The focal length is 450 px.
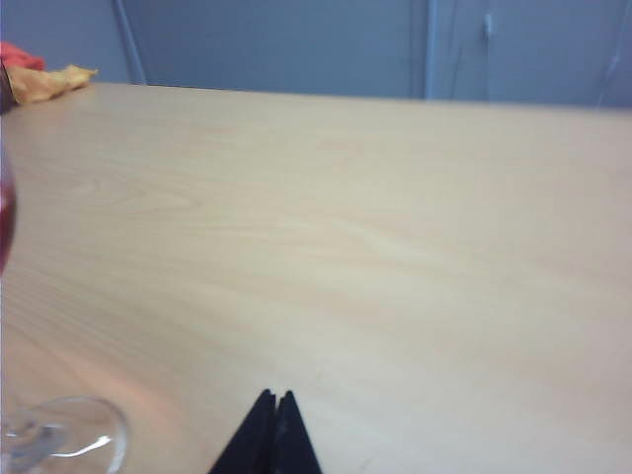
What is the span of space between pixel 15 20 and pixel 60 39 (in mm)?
190

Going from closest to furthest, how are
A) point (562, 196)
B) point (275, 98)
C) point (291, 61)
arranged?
point (562, 196), point (275, 98), point (291, 61)

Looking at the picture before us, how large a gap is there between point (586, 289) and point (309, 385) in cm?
18.7

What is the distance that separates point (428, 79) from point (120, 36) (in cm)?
155.0

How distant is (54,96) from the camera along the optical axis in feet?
3.004

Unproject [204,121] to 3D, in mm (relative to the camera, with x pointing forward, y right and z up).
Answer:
(679, -176, 172)

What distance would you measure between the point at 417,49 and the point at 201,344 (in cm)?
164.2

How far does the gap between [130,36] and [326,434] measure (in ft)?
8.330

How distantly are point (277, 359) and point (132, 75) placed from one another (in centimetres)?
248.7

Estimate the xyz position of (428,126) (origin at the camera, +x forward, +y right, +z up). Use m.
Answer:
(0.565, 0.134, 0.137)

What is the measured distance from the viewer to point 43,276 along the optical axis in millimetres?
357

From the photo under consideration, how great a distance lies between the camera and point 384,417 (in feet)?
0.732

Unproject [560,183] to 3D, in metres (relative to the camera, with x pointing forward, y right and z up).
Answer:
(0.409, 0.216, 0.047)

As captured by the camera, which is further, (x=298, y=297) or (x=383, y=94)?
(x=383, y=94)

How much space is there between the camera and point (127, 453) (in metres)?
0.216

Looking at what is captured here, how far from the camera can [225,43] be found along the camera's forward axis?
2038 mm

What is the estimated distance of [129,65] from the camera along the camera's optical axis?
232.5cm

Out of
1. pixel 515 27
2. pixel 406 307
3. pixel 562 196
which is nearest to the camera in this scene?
pixel 406 307

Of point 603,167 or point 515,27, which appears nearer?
point 603,167

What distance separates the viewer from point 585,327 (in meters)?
0.263

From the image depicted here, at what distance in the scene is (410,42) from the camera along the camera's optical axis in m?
1.670

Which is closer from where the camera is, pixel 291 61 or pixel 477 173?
pixel 477 173

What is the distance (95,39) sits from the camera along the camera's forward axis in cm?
213.8
